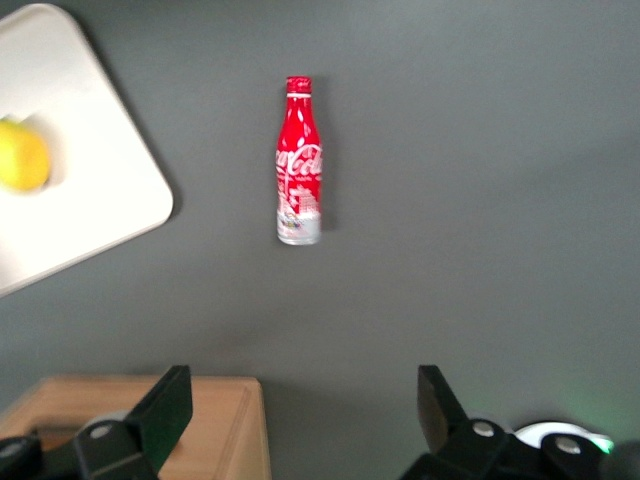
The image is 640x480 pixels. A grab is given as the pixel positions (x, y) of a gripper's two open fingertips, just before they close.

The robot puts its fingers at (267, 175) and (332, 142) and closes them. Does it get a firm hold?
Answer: Yes

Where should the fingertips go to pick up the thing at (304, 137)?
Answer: [[270, 161], [330, 163]]

